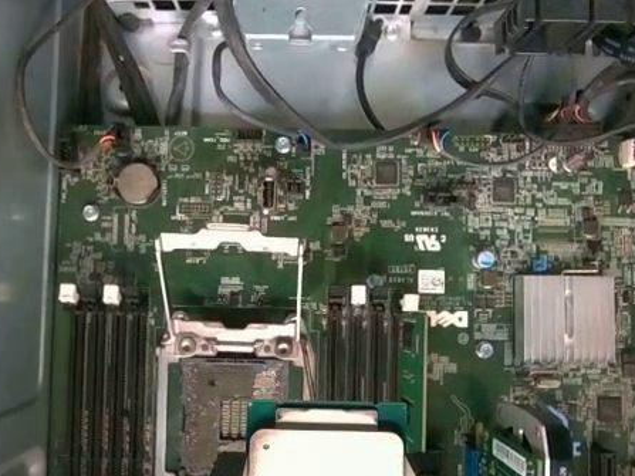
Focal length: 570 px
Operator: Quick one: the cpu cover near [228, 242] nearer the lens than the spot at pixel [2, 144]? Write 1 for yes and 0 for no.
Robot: 0
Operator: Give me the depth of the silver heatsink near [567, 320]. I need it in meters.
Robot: around 0.270 meters
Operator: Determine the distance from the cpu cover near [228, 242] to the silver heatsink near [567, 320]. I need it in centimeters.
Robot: around 16.6 centimeters
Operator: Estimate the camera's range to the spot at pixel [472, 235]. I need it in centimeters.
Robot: around 28.1 centimeters
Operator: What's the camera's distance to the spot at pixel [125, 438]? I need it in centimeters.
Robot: around 26.6 centimeters
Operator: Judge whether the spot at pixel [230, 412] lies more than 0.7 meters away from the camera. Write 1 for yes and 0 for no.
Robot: 0
